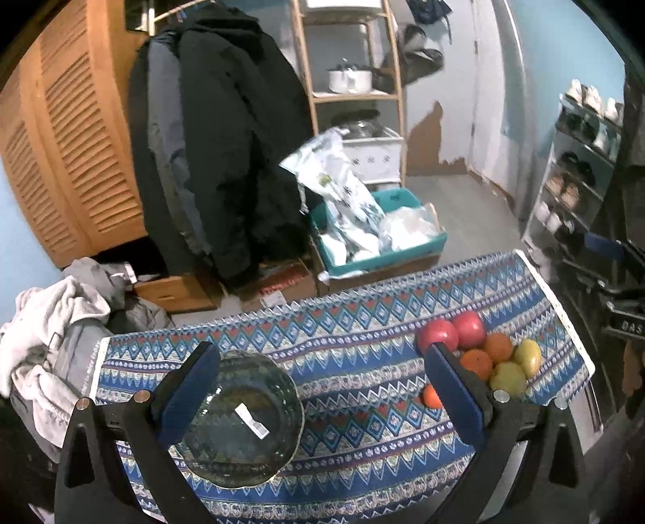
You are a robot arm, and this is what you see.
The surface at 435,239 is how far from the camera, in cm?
~61.6 centimeters.
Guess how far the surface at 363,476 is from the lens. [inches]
~9.9 inches.
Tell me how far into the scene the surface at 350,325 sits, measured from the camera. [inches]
~17.6 inches.
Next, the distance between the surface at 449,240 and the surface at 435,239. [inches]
~25.1 inches.
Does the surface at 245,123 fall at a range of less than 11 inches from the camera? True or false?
False.
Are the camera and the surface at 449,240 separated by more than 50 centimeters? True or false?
True.
